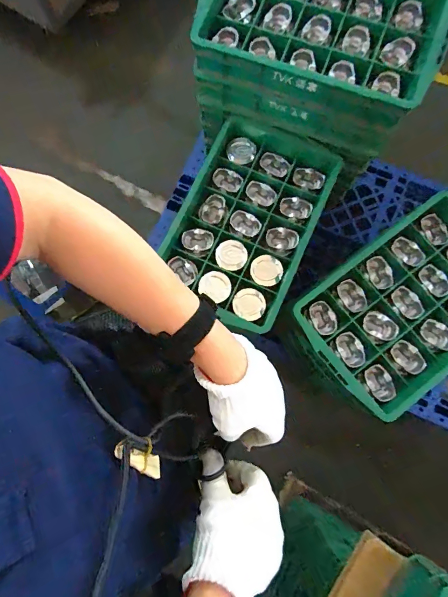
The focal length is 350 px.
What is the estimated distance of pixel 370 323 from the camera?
89.8 cm

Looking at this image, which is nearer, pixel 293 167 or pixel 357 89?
pixel 357 89

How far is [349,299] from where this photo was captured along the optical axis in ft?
2.98

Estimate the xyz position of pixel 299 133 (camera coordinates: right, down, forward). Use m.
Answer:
(0.193, -0.429, 0.909)

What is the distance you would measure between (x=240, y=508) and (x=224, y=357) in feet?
0.52

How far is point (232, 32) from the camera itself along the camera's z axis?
787mm

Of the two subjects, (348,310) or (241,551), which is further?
(348,310)

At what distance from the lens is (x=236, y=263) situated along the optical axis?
887 millimetres

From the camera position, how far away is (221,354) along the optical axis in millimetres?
313

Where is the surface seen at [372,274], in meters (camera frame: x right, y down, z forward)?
(0.362, -0.062, 0.896)

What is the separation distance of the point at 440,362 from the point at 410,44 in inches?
27.93

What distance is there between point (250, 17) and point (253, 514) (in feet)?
3.21

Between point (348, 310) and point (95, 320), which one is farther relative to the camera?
point (348, 310)

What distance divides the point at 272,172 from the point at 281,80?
9.28 inches

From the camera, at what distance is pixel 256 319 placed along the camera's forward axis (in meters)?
0.86

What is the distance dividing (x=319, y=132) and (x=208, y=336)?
780 mm

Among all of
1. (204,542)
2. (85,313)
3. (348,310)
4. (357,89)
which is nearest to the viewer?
(204,542)

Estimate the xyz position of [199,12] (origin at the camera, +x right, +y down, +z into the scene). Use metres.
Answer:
(-0.057, -0.643, 0.755)

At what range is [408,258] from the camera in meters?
0.92

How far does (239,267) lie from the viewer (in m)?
0.89

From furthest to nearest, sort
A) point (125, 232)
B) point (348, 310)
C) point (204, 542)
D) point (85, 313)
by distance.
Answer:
point (348, 310), point (85, 313), point (204, 542), point (125, 232)

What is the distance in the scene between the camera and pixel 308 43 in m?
0.77

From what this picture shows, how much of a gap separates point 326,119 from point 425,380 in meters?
0.64
